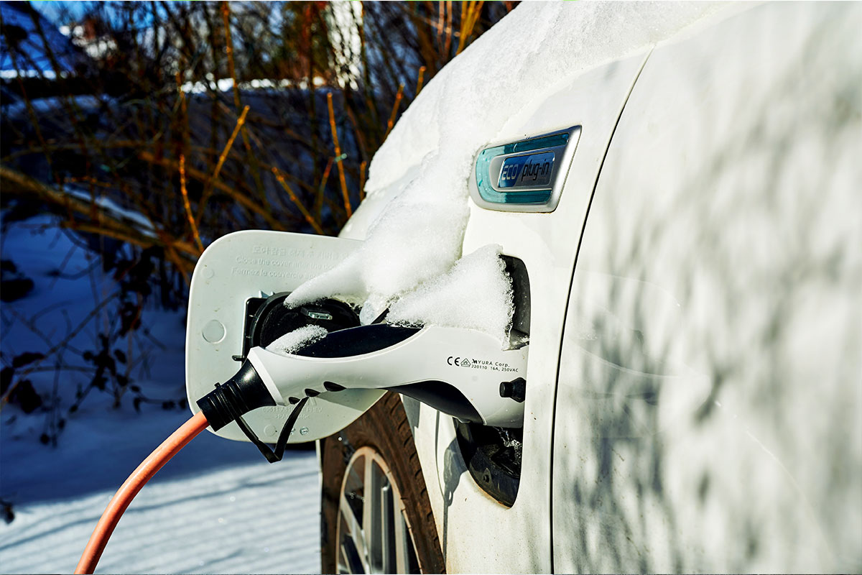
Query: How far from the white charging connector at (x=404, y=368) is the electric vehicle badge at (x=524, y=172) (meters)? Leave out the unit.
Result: 0.163
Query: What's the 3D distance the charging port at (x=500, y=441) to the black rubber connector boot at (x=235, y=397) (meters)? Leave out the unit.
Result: 0.200
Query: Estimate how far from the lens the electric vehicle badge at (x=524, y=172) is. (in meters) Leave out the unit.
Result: 0.652
